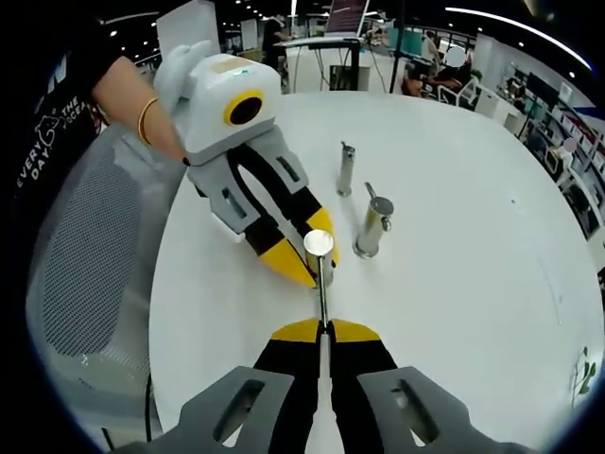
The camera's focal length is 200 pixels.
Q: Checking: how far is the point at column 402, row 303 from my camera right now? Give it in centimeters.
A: Roughly 16.5 cm
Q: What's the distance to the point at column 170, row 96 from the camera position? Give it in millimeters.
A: Roughly 77 mm
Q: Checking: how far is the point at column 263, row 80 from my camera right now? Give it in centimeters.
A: Roughly 8.8 cm
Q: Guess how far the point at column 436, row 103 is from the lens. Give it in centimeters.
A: Roughly 50.0 cm
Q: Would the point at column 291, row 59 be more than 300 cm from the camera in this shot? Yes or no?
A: No
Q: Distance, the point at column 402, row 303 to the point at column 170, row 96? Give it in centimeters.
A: Roughly 24.1 cm
